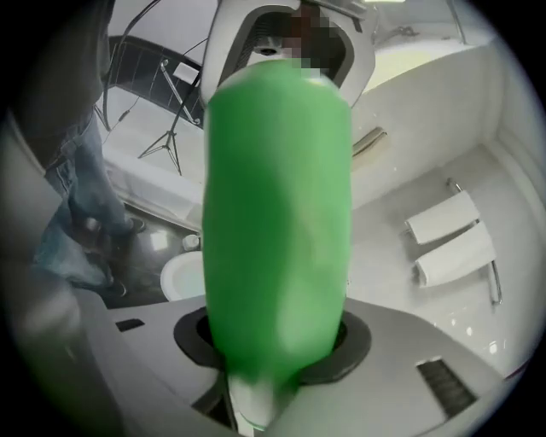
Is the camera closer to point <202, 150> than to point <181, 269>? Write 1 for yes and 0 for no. 0
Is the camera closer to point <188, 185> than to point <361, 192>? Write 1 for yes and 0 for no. 0
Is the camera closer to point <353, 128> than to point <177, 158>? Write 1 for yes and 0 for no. 1
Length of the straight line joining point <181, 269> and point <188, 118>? ~118.6 cm.
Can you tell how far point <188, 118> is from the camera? ~80.3 cm.
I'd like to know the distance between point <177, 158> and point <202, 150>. ~24.4 cm.
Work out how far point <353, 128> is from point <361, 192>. ~37.1 cm.
